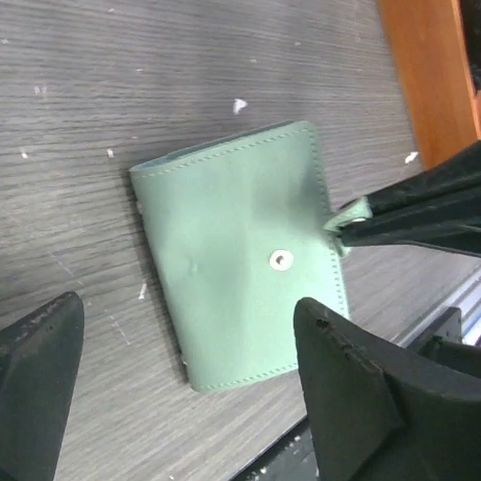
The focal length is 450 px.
**Question:** Would lining up on the pale green folding card holder at (232, 198) mean heading right?
**Answer:** Yes.

**Question:** How far should the end effector advance along its axis to be level with the pale green folding card holder at (232, 198) (cm)? Roughly is fine. Digits only.
**Answer:** 5

